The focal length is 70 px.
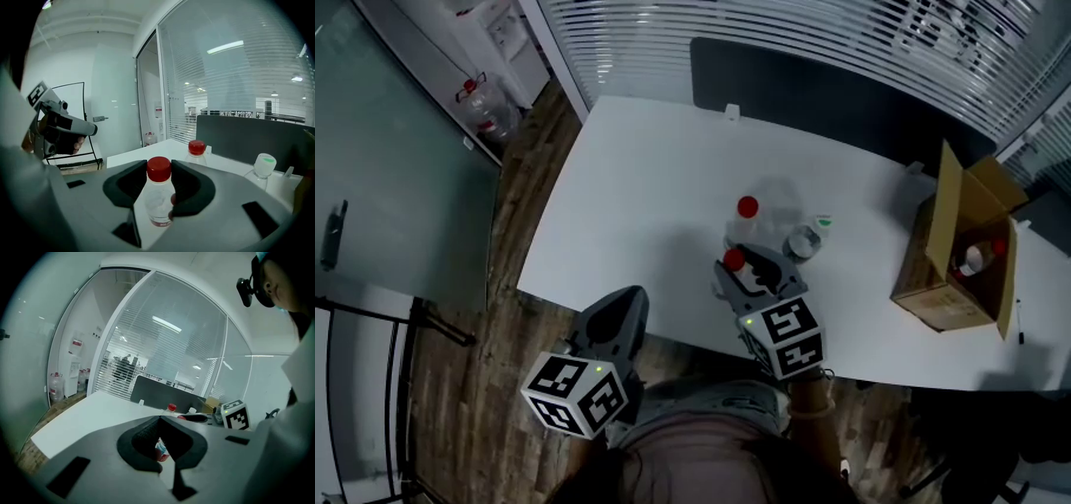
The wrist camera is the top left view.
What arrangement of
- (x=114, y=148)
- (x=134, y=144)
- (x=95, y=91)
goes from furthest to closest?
(x=134, y=144) > (x=114, y=148) > (x=95, y=91)

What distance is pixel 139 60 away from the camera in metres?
1.500

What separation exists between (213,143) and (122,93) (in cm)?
155.3

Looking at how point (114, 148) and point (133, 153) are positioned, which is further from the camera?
point (114, 148)

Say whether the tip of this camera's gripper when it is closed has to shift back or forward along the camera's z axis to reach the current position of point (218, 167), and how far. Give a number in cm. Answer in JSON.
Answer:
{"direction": "forward", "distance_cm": 17.6}

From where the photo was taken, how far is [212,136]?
0.397 metres

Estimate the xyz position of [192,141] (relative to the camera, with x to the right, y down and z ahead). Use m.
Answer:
(0.072, 0.037, 0.147)

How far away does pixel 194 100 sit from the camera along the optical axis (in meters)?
0.540

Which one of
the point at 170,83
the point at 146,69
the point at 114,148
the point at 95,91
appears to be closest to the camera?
the point at 170,83

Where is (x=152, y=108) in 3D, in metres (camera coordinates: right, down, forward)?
(-0.149, -0.404, 2.013)

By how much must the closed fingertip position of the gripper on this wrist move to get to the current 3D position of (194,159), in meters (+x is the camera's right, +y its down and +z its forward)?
(0.078, 0.016, 0.021)

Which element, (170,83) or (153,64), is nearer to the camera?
(170,83)

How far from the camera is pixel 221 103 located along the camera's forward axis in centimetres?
38.4

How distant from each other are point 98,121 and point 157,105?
1.472 metres

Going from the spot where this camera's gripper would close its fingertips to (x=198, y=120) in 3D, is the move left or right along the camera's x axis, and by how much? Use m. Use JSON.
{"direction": "right", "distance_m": 0.284}

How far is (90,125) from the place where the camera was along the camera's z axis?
0.364ft

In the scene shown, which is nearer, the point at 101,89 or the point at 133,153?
the point at 133,153

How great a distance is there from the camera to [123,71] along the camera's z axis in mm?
1255

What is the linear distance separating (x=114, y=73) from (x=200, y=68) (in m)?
1.463

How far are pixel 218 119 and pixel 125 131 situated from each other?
1.443 meters

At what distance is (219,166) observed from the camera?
28.7 centimetres

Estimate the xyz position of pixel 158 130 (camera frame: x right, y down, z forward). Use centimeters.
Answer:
(1.3, 16.9, 191.7)

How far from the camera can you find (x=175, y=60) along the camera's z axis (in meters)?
0.583

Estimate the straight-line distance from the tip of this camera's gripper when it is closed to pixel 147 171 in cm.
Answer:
2.2

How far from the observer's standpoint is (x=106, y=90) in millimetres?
1096

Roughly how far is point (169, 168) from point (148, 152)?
0.453 m

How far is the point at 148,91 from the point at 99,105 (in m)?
1.289
